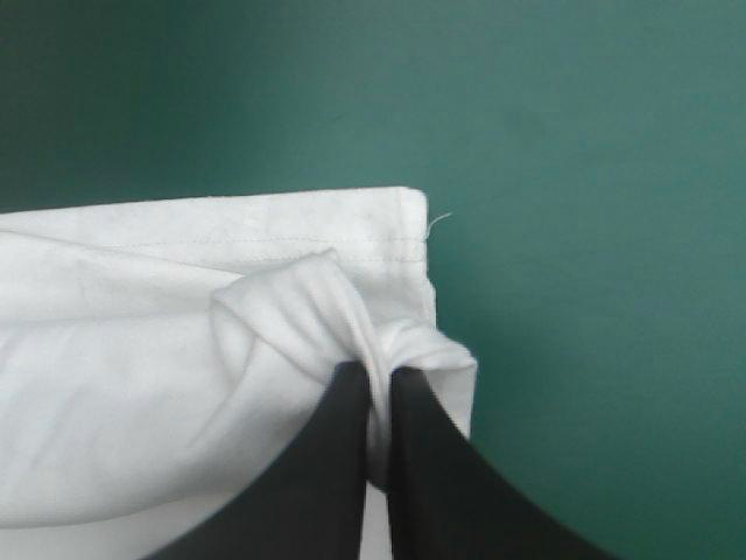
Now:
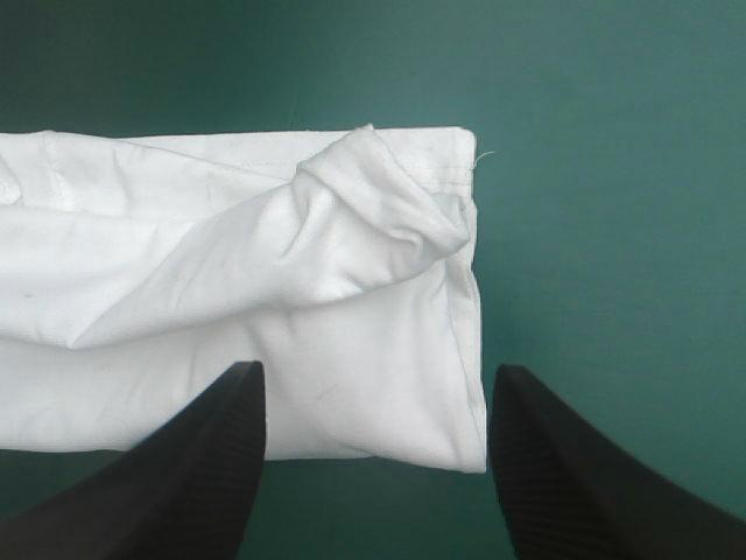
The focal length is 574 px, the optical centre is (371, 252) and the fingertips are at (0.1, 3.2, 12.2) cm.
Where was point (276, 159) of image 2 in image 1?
[170, 237]
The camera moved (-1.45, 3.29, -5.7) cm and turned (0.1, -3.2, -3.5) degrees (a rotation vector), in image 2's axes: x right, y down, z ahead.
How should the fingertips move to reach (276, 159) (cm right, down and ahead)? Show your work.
Match in image 1: (170, 237)
Lens distortion: small
With the camera's turn undone = (170, 237) rotated by (-0.1, 3.2, 3.5) degrees = (207, 227)
Disparity in x = 207 - 276 = -69 px
Pixels from centre = 207 - 371 = -164 px
Depth = (focal length * move right - pixels from centre * move ahead) / disparity = (574 * (-1.45) - (-164) * (-5.7)) / (-69) = (-832.3 - 934.8) / (-69) = -1767.1 / (-69) = 25.6 cm
Right of the camera = (x - centre x) * depth / focal length = (276 - 371) * 25.6 / 574 = -4.2 cm
Down from the camera = (y - centre y) * depth / focal length = (159 - 252) * 25.6 / 574 = -4.1 cm
Offset = (right, down, depth) - fingertips = (-4.2, -4.1, 25.6) - (0.1, 3.2, 12.2) = (-4.3, -7.3, 13.4) cm
Would the fingertips close on that exact spot? no
